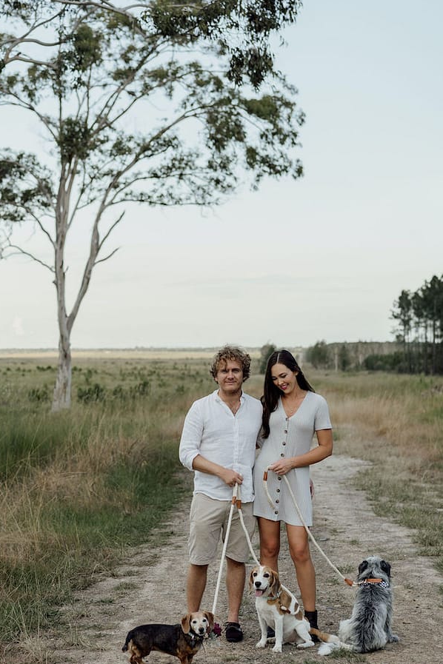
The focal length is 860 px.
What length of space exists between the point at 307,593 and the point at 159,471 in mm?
8187

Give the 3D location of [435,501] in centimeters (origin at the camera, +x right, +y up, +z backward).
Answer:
(303, -240, -1222)

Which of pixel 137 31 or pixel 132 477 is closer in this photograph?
pixel 132 477

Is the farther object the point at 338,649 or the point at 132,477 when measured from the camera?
the point at 132,477

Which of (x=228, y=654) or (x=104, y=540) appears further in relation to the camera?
(x=104, y=540)

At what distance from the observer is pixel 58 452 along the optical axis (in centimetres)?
1310

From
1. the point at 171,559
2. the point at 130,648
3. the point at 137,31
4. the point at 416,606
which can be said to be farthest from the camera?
the point at 137,31

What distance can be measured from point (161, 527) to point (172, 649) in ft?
17.5

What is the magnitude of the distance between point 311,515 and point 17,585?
2.94 metres

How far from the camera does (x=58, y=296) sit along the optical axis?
2599cm

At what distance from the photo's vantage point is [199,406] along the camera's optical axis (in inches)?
224

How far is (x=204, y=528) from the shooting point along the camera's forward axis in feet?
18.7

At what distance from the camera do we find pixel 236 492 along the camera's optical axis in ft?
18.4

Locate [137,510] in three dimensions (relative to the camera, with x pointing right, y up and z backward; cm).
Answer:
(-108, -230, -1119)

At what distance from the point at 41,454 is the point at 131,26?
10961 mm

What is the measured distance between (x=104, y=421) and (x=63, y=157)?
38.2 feet

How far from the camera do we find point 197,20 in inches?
646

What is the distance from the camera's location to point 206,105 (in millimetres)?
26088

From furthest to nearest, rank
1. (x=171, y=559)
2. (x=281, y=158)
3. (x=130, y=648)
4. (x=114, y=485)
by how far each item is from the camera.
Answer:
(x=281, y=158) → (x=114, y=485) → (x=171, y=559) → (x=130, y=648)

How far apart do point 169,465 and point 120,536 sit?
517 centimetres

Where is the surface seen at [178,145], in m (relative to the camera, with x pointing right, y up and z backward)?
(-1.33, 5.82, -26.83)

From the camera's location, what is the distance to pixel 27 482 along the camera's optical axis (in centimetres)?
1157

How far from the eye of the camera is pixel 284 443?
5.80 meters
